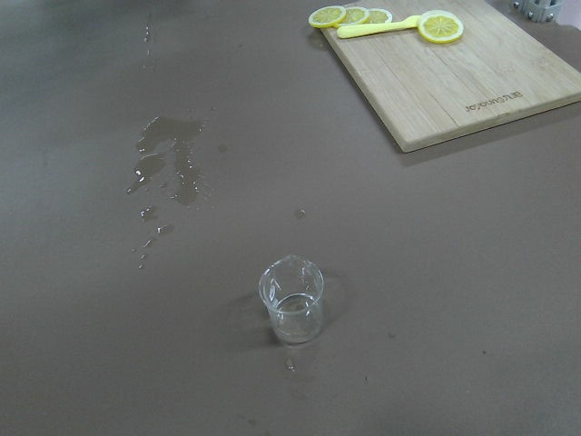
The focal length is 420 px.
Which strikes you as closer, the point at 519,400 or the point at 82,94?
the point at 519,400

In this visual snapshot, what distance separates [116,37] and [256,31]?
0.251 meters

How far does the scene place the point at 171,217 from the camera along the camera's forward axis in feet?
1.507

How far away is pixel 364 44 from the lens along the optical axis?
0.591 m

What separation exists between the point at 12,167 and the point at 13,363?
283 millimetres

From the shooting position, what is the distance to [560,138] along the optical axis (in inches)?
18.18

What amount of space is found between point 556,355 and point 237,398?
25.1 centimetres

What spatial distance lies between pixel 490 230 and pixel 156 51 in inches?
22.58

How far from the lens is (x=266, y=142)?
1.694 feet

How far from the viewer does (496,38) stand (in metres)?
0.562

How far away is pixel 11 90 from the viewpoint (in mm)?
664

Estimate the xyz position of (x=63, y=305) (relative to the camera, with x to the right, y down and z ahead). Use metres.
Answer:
(-0.221, 0.086, 0.405)

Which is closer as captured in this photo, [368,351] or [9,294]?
[368,351]

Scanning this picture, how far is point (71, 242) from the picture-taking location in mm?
453

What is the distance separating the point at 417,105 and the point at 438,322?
0.870 feet

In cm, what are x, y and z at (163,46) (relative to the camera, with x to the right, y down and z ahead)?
(-21.0, -27.9, 69.0)

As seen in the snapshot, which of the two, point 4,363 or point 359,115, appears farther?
point 359,115

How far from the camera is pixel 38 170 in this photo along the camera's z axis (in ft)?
1.753

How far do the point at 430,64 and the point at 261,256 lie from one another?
0.343m

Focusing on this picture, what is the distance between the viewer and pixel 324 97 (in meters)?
0.557

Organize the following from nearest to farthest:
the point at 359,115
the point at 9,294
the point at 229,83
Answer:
the point at 9,294
the point at 359,115
the point at 229,83

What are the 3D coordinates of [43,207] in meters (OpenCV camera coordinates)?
(-0.291, -0.011, 0.492)

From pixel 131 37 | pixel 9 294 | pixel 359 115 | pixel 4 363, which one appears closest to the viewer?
pixel 4 363
